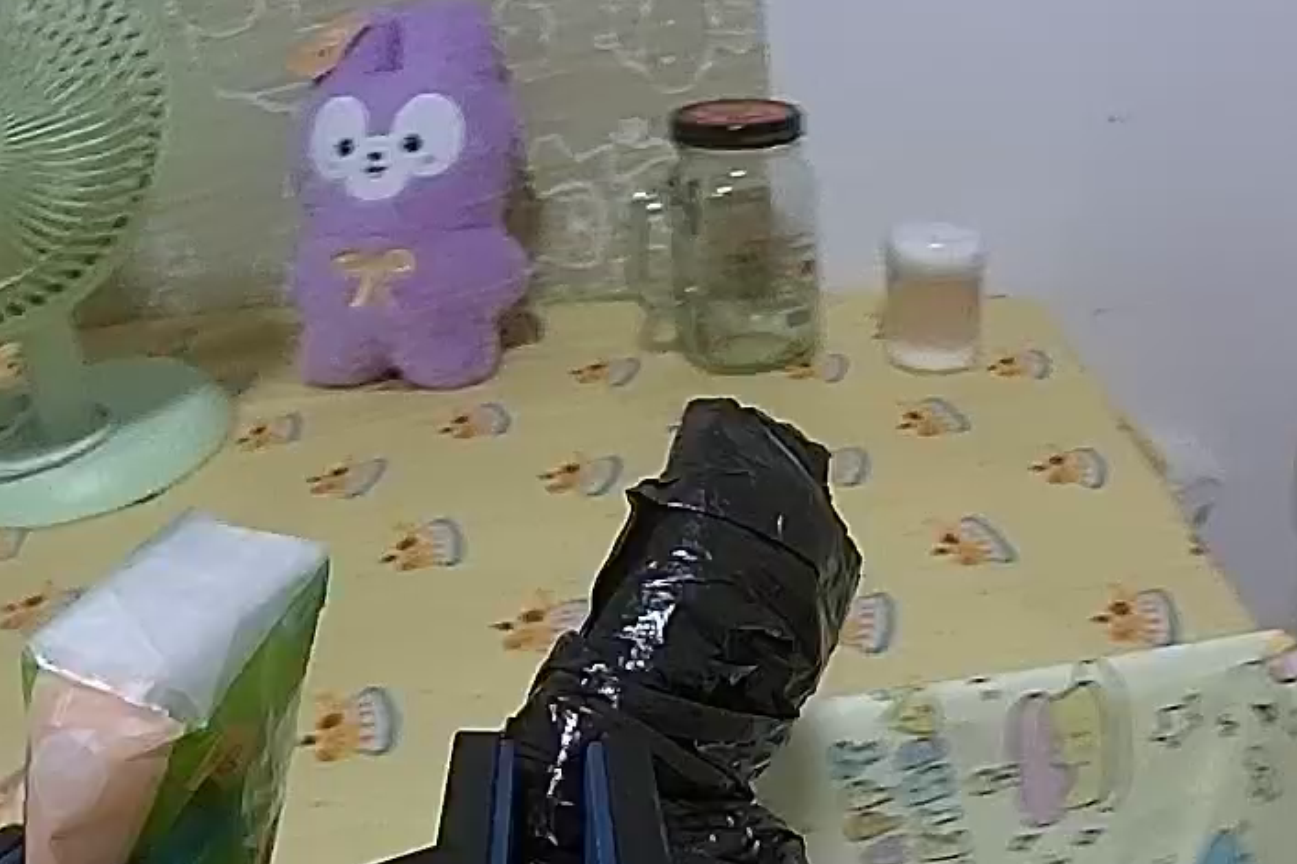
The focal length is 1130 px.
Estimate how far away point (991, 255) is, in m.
0.684
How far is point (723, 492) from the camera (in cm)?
14.3
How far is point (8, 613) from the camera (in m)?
0.475
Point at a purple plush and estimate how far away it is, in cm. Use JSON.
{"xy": [413, 268], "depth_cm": 60.2}
